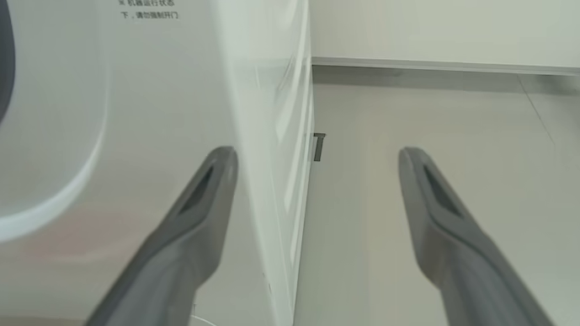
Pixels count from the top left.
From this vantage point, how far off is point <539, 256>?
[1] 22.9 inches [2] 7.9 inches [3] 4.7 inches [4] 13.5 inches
1
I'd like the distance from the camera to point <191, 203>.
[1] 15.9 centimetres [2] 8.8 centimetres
2
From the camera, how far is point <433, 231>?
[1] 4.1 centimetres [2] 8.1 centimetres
2
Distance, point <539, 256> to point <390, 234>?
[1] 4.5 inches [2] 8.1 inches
2
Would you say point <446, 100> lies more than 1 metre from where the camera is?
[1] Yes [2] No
2
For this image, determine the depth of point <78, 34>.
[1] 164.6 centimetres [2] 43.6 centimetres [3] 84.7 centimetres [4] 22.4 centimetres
4
